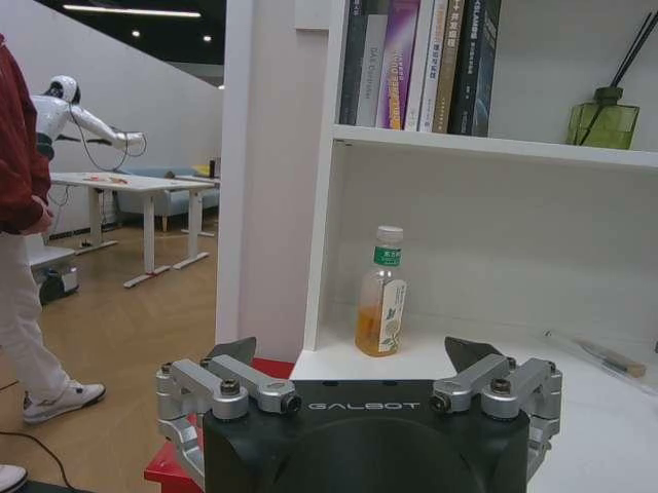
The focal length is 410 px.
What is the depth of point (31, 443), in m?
1.410
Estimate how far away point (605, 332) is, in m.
0.807
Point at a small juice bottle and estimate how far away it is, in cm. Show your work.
Pixel: (382, 288)
Opposite edges: (374, 355), (392, 227)
Apparent span = sqrt((392 - 374)^2 + (355 - 227)^2) = 129 px
Actual span: about 20.3 cm
Depth = focal length * actual span / apparent span = 410 * 20.3 / 129 = 64.5 cm
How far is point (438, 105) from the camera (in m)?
0.582
